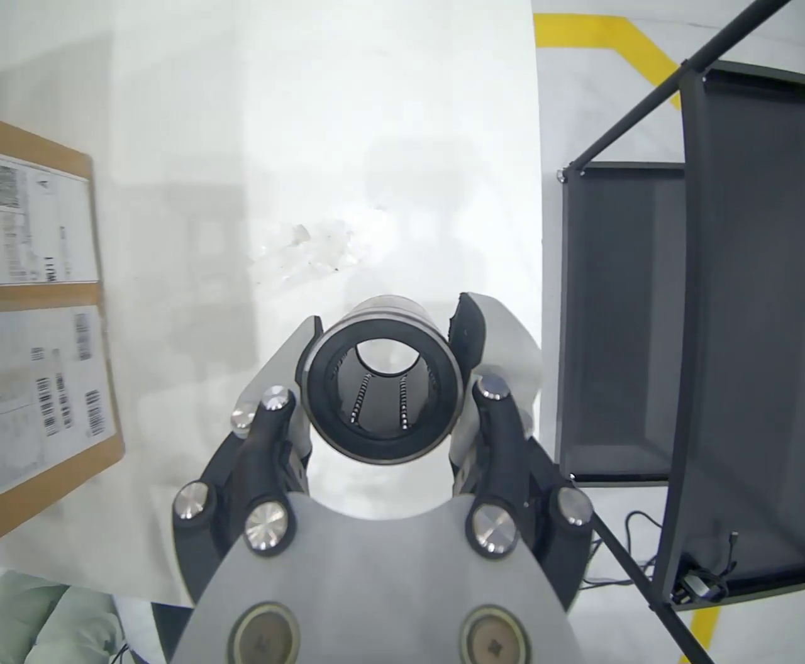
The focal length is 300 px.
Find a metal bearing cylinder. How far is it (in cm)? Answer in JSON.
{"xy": [400, 422], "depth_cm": 10.5}
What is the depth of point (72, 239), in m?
0.193
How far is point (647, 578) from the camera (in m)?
0.443
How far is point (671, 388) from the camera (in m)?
0.718
